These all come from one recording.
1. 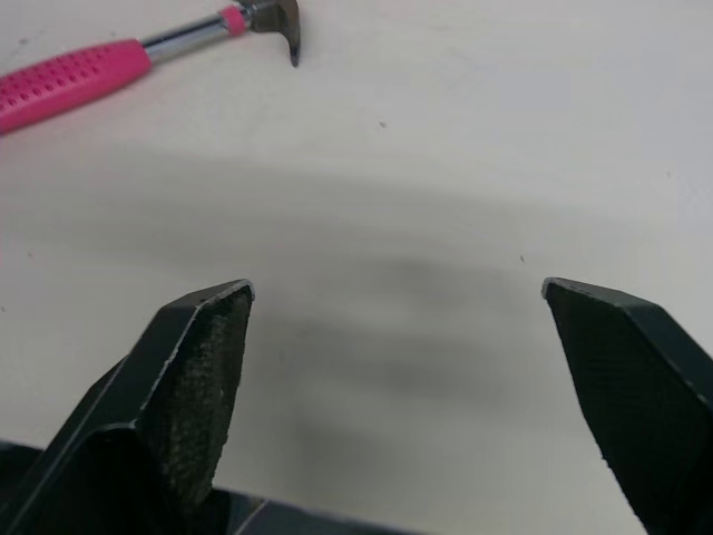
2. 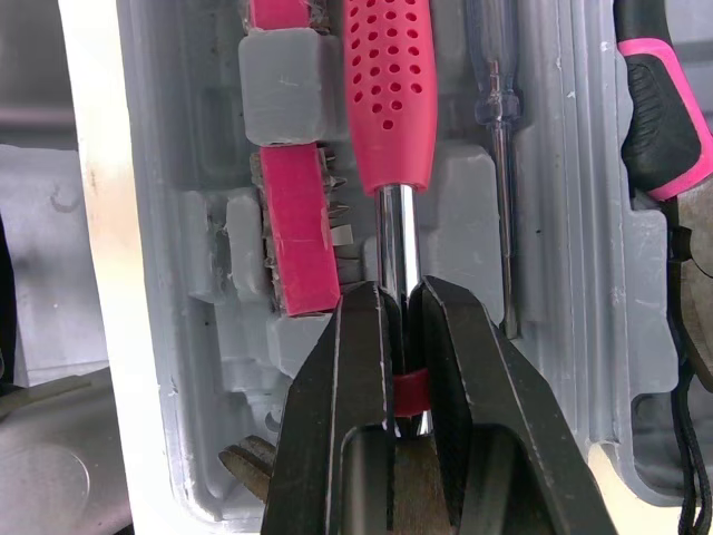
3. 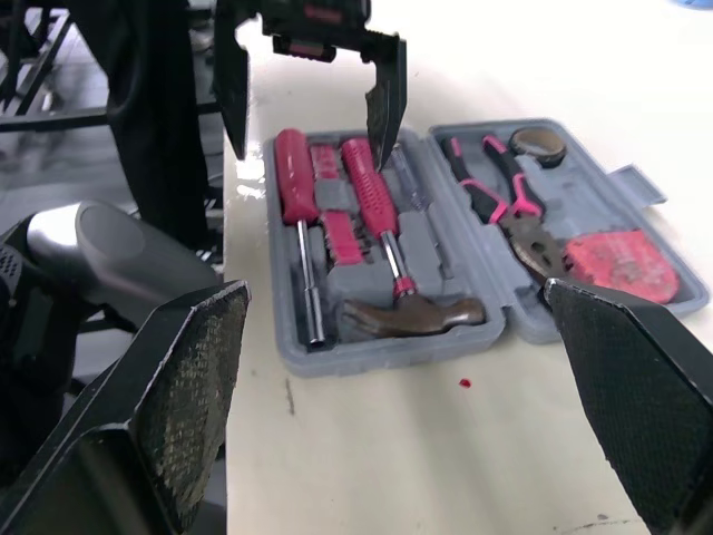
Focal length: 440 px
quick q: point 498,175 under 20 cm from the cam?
No

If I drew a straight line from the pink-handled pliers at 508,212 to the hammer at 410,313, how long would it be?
11.3 cm

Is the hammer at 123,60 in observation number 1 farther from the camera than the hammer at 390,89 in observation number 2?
Yes

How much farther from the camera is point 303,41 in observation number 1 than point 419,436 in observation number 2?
12.1 cm

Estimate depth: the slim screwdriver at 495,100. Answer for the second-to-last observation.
11.7 cm

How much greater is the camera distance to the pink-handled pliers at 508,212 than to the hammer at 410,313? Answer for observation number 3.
6.0 cm

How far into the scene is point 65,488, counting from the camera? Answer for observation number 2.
22.9 cm

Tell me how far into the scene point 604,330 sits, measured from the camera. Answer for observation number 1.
7.7 cm

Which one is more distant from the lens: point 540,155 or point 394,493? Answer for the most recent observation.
Point 540,155

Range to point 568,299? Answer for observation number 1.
9.1 cm

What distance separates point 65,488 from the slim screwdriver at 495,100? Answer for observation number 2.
27.7 cm

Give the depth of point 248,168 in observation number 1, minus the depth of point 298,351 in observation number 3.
-4.5 cm

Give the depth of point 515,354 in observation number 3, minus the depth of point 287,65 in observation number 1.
4.2 cm

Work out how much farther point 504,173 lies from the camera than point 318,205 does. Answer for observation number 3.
4.4 cm

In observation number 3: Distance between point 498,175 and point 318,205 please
14.6 cm

